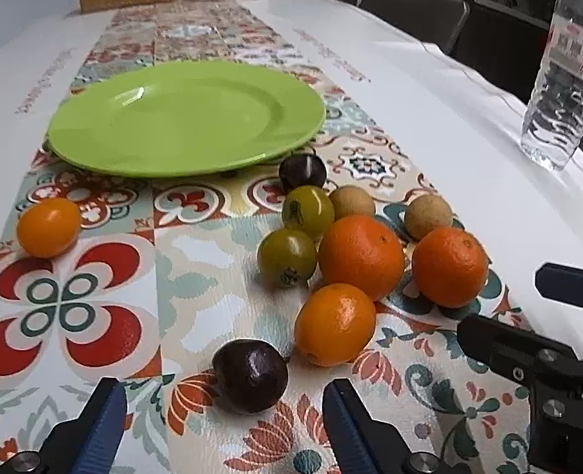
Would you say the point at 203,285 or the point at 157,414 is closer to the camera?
the point at 157,414

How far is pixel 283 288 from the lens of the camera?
191 millimetres

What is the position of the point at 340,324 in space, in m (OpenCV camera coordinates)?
(0.019, 0.033, 0.150)

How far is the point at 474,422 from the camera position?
5.77 inches

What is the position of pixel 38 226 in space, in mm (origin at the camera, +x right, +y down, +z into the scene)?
(-128, -8, 174)

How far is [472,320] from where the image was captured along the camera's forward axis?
14.5 centimetres

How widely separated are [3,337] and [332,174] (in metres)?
0.22

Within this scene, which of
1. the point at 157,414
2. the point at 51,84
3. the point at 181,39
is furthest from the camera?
the point at 181,39

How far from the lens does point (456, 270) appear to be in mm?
176

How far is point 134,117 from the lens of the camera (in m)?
0.31

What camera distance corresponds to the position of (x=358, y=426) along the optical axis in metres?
0.09

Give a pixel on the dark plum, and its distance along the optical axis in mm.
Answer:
(250,376), 135 mm

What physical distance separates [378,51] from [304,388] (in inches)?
22.03

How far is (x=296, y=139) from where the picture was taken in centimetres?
26.2

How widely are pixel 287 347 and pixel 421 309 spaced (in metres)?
0.07

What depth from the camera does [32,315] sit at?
161mm

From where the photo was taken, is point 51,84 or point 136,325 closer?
point 136,325

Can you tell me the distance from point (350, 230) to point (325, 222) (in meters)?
0.03
